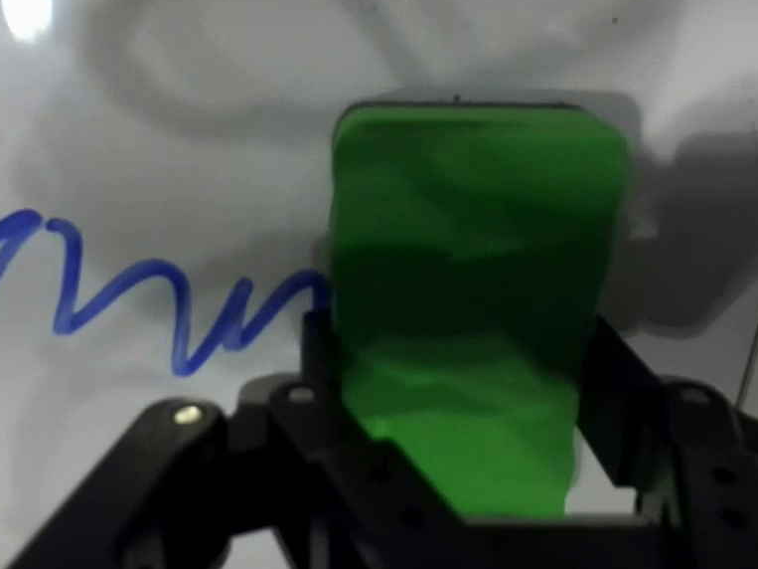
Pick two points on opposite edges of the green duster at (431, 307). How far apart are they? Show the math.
True size ≈ 5.3 cm
Endpoints: (333, 303), (596, 314)
Size in the image = √((596 - 333)² + (314 - 303)²) = 263 px
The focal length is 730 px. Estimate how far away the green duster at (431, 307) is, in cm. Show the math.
Depth = focal length × true size / size in the image = 730 × 5.3 / 263 = 14.7 cm
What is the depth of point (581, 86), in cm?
15.0
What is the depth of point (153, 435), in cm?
11.2
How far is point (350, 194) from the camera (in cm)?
13.9
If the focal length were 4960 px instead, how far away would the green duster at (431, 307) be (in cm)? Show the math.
Depth = focal length × true size / size in the image = 4960 × 5.3 / 263 = 100.0 cm
